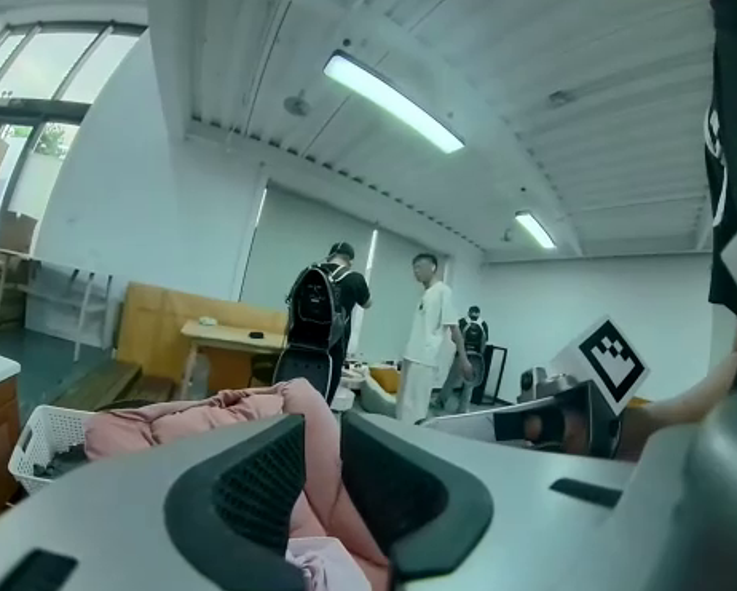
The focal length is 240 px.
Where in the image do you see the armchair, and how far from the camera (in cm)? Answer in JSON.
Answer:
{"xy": [212, 420], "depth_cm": 41.5}

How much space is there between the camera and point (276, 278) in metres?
2.928

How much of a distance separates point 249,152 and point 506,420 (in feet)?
10.752

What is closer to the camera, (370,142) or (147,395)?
(147,395)

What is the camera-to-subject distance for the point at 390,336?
397.5 cm

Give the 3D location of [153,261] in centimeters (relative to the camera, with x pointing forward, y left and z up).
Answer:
(192.1, 222.7, 37.5)

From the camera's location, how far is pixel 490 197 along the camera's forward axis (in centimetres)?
316.2

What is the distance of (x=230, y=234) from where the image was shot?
8.047 feet

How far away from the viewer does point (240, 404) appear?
0.516m

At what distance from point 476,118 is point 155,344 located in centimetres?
382.3

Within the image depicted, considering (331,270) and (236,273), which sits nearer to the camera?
(331,270)

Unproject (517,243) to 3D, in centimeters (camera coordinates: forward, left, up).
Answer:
(443.3, -290.3, 98.2)

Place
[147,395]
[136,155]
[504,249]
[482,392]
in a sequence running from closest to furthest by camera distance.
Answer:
[147,395]
[136,155]
[482,392]
[504,249]

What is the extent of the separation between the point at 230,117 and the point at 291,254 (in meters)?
1.830

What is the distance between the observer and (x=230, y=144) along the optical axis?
2289mm

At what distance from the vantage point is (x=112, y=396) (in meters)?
1.040

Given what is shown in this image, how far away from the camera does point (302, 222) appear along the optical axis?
10.246 feet

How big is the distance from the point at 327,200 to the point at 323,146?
80.3 centimetres
